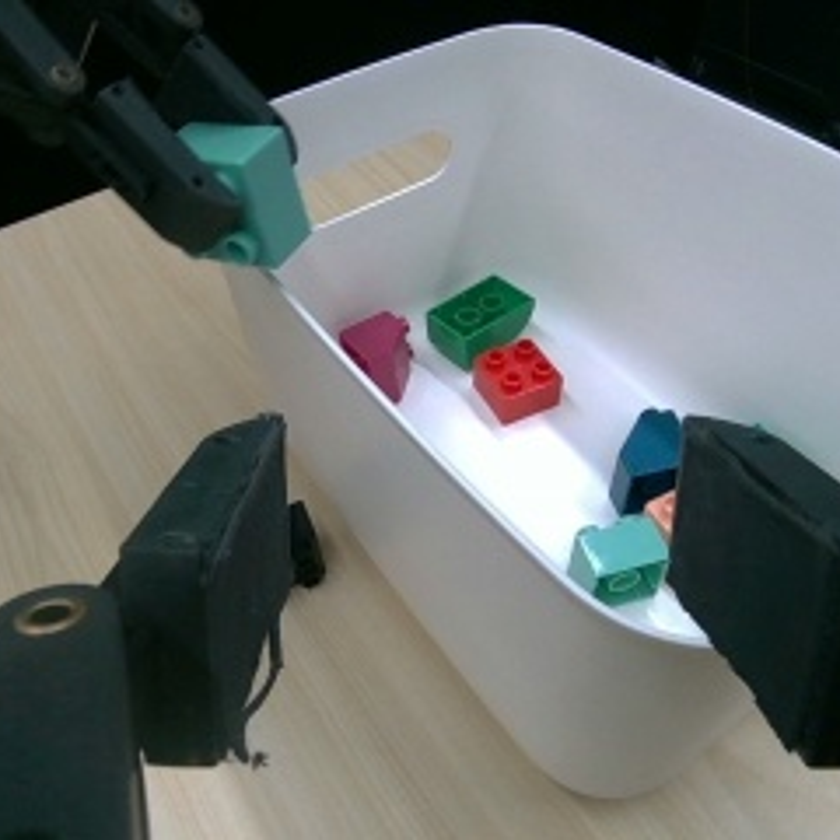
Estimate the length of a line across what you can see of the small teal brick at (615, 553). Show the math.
Real size ≈ 2.8 cm
Edges: (609, 528), (627, 599)
Apparent size = √((627 − 609)² + (599 − 528)²) = 73 px
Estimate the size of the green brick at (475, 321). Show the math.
Real size ≈ 5.3 cm
Edges: (439, 347), (520, 291)
Apparent size = √((520 − 439)² + (347 − 291)²) = 98 px
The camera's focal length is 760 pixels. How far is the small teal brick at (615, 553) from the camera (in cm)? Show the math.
Depth = focal length × real size / apparent size = 760 × 2.8 / 73 = 29.2 cm
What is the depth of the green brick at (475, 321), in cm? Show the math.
Depth = focal length × real size / apparent size = 760 × 5.3 / 98 = 41.1 cm
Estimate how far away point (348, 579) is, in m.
0.323
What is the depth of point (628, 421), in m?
0.365
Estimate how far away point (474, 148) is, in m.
0.365
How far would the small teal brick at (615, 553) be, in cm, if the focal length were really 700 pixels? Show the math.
Depth = focal length × real size / apparent size = 700 × 2.8 / 73 = 26.8 cm
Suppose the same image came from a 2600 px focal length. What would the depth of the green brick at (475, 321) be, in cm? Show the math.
Depth = focal length × real size / apparent size = 2600 × 5.3 / 98 = 140.6 cm
